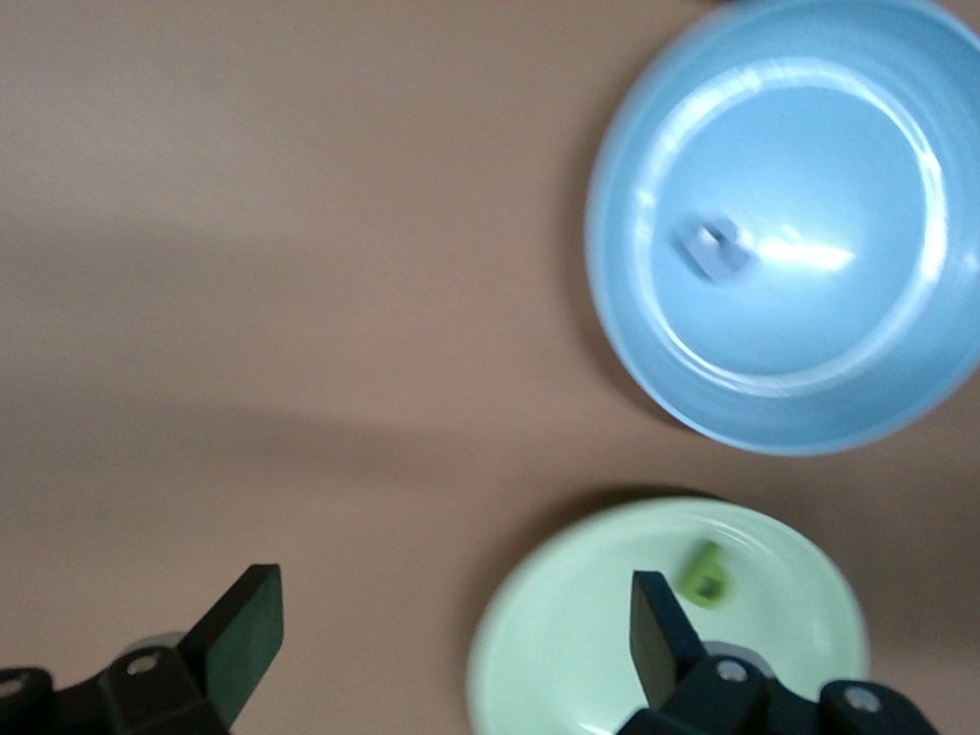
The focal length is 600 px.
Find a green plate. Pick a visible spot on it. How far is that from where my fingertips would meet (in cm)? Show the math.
Where the fingertips would meet: at (457, 598), depth ≈ 16.4 cm
Green plate: at (553, 672), depth ≈ 30.9 cm
Ahead = object depth - fingertip depth = 30.9 - 16.4 = 14.5 cm
Right of the fingertips ≈ 4.1 cm
Down from the fingertips ≈ 9.4 cm
Straight-line distance = sqrt(ahead^2 + right^2 + down^2) = sqrt(14.5^2 + 4.1^2 + 9.4^2) = 17.8 cm
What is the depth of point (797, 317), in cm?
28.2
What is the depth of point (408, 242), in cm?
26.6
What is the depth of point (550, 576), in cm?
29.7
